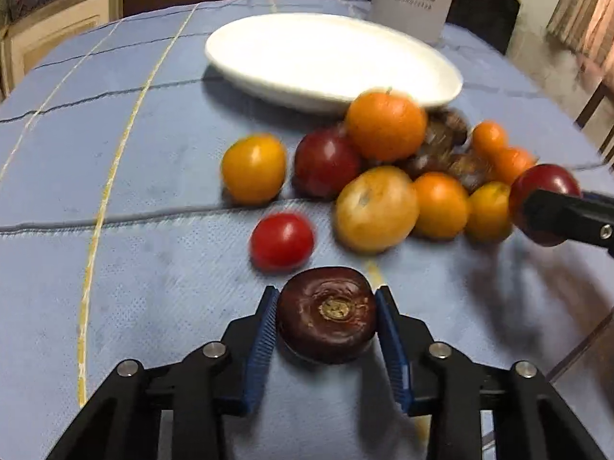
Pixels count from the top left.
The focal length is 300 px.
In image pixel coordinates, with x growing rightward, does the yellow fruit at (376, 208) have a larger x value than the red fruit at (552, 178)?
no
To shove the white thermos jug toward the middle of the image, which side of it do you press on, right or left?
right
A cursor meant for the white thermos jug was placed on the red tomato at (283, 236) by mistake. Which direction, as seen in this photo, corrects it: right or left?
right
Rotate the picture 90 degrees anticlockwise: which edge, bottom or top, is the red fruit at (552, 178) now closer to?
top
